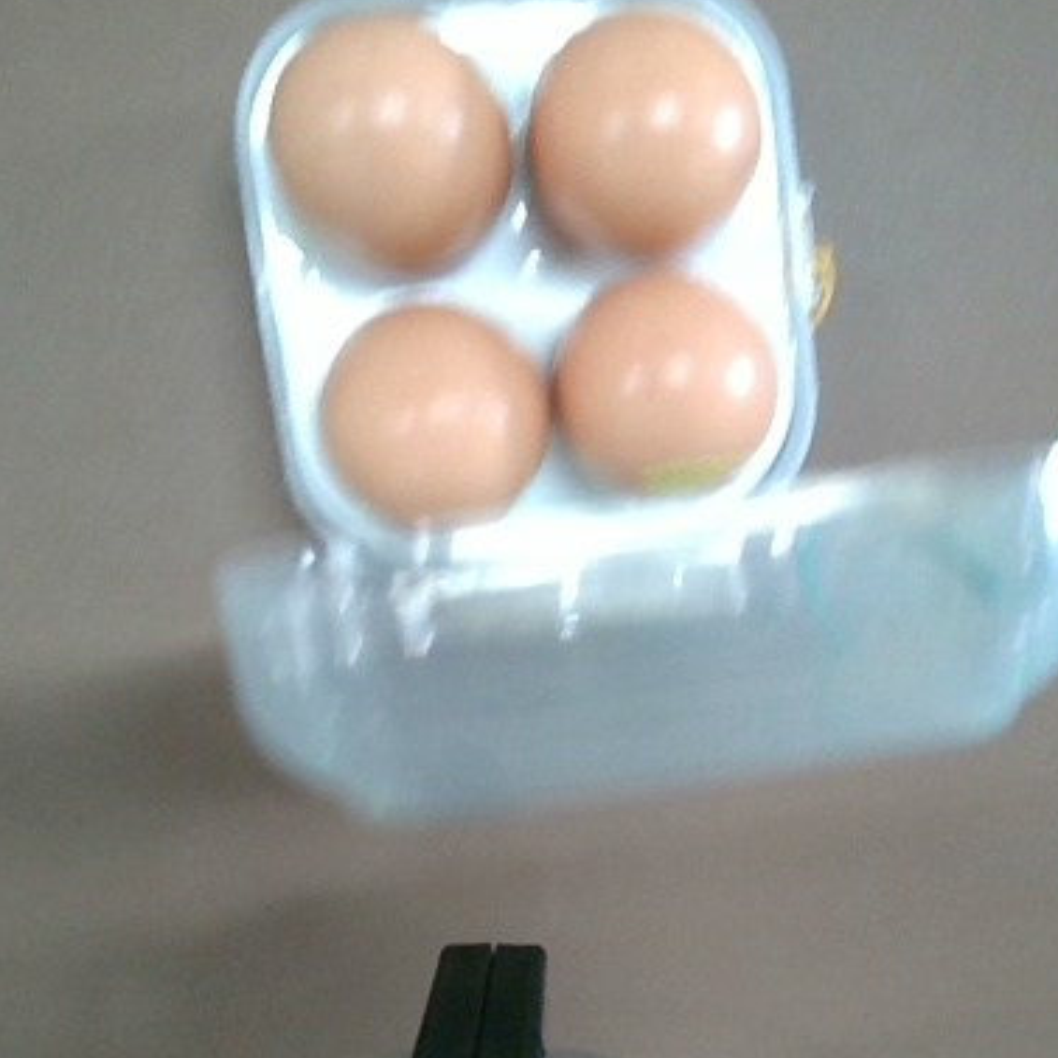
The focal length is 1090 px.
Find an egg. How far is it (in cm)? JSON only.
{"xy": [391, 138], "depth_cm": 18.1}
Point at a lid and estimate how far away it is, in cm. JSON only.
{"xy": [666, 635], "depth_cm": 23.2}
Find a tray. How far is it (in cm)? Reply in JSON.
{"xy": [284, 419], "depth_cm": 21.3}
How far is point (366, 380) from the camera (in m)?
0.192
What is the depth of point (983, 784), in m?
0.264
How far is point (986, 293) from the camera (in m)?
0.246
